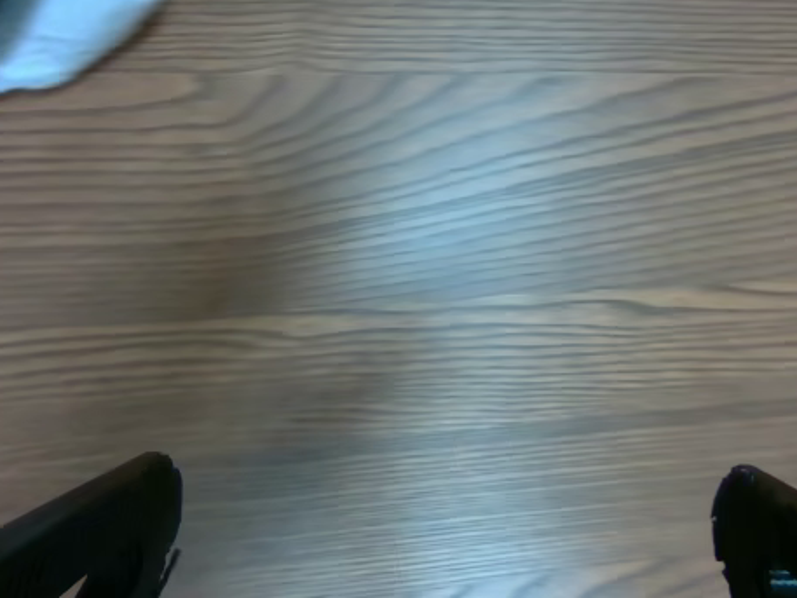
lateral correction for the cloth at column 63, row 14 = Left
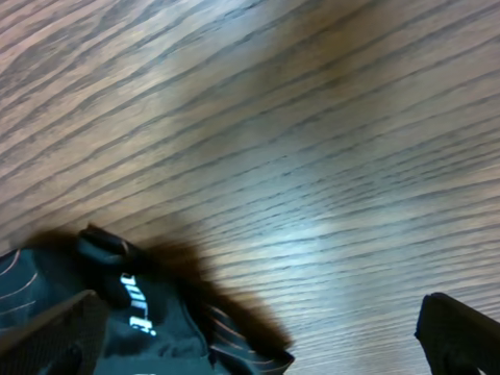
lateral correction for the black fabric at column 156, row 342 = Left
